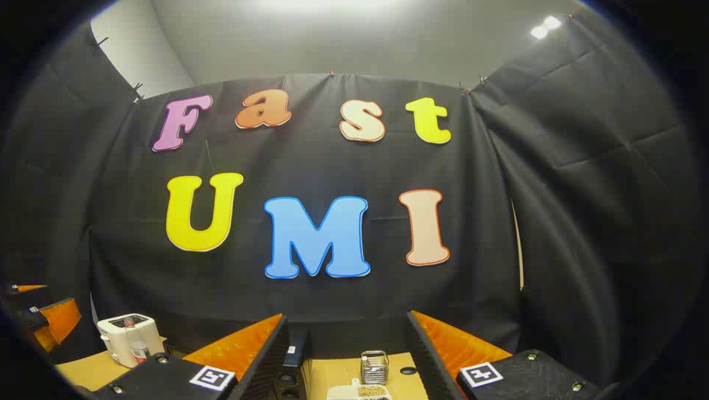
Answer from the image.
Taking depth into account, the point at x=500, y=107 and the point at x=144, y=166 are 1.591 metres apart.
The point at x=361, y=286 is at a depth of 0.719 metres.
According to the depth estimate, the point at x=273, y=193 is 0.765 metres from the camera.
